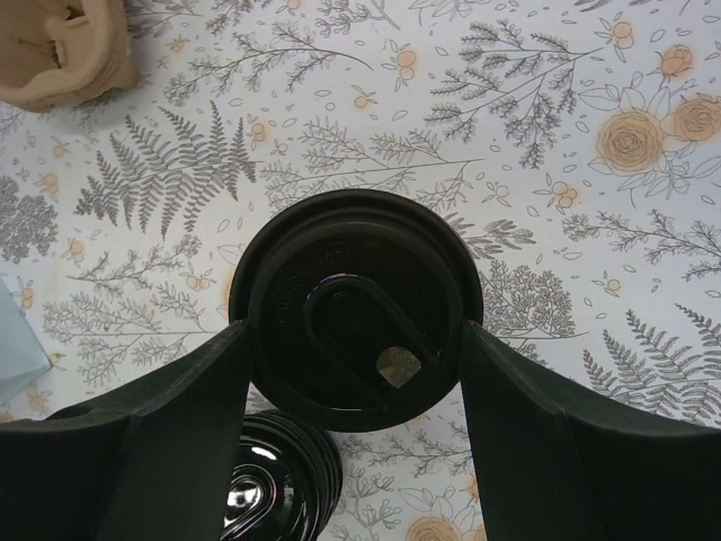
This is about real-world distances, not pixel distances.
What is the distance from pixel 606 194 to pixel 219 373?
0.904ft

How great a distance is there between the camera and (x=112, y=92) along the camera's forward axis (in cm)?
34.6

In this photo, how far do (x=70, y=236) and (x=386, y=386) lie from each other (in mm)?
326

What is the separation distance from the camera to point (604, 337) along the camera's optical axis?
0.946ft

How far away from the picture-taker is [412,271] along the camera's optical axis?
0.468 feet

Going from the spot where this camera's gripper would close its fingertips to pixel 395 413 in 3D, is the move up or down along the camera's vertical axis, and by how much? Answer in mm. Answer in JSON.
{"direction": "down", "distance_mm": 28}

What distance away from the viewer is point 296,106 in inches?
12.62

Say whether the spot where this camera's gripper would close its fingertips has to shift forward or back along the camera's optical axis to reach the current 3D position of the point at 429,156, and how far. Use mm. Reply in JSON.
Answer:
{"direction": "forward", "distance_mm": 156}

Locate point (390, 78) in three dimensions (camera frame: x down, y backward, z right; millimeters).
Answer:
(-138, -308, 21)

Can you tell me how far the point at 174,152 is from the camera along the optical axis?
1.109 feet

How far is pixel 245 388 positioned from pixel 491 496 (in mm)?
72

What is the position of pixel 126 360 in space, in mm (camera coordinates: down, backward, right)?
(67, -349, -186)

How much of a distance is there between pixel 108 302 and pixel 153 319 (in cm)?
4.2

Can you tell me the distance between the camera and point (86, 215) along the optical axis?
0.352 meters

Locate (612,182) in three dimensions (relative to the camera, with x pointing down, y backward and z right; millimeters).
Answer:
(-61, -285, 163)

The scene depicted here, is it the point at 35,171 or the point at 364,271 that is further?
the point at 35,171

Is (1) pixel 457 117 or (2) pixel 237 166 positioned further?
(2) pixel 237 166

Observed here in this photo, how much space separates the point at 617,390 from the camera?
0.288 metres

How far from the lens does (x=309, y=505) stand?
0.753ft

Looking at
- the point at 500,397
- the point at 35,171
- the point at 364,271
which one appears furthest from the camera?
the point at 35,171

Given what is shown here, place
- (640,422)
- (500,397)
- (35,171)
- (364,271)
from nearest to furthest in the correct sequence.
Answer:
(640,422) < (500,397) < (364,271) < (35,171)

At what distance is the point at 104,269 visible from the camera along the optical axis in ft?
1.151

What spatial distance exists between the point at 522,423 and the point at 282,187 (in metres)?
0.270

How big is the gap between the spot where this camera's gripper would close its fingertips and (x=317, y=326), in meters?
0.014

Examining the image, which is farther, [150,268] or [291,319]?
[150,268]

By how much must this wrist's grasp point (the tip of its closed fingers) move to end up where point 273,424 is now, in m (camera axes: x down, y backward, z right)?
(0.063, -0.095, -0.047)

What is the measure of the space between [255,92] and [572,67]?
0.724ft
